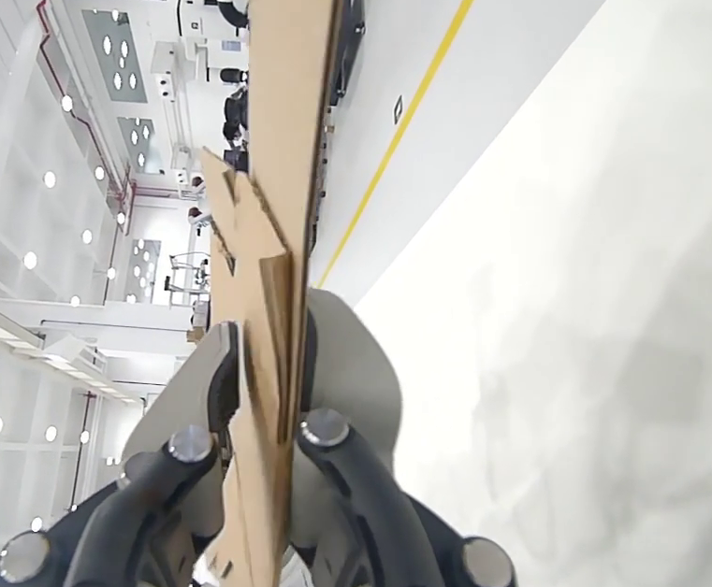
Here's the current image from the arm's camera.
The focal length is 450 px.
Can you tell me whether pixel (x=146, y=382) or pixel (x=479, y=307) is closer to the camera?

pixel (x=479, y=307)

How far is pixel (x=422, y=461) located from pixel (x=705, y=119)?

approximately 1.2 ft

Relative to the camera, is pixel (x=12, y=348) nearer than pixel (x=112, y=196)? Return a boolean.

true

Need depth of pixel (x=422, y=461) from the camera.

approximately 1.6 ft

I want to know how far pixel (x=64, y=266) is from the camera.

approximately 18.1 ft

If I'm looking through this camera, how far away is pixel (x=705, y=119)?

approximately 0.7 ft

